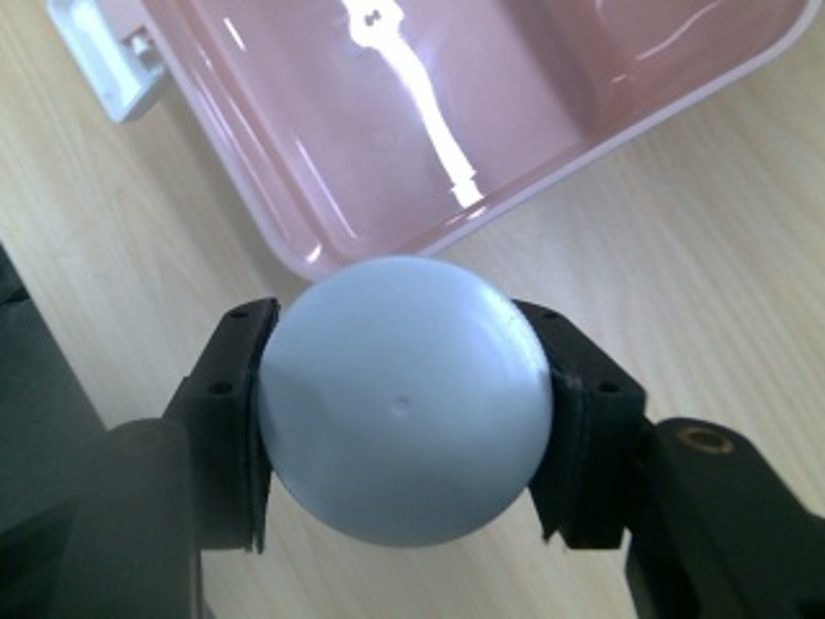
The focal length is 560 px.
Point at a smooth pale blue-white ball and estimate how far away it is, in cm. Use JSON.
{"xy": [406, 390], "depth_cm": 7.7}
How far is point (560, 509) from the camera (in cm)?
7.7
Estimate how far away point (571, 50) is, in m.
0.26
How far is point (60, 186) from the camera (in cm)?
28.7
